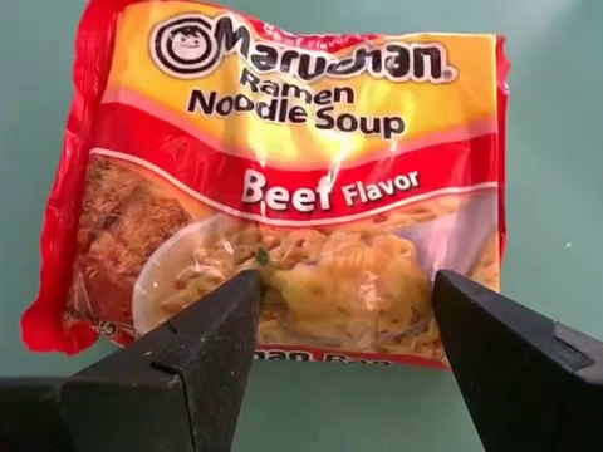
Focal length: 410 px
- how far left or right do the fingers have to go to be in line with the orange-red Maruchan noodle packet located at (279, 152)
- 2.1 centimetres to the left
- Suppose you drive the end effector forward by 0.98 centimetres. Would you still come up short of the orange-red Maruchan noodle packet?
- Yes
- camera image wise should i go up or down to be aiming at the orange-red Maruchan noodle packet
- Up
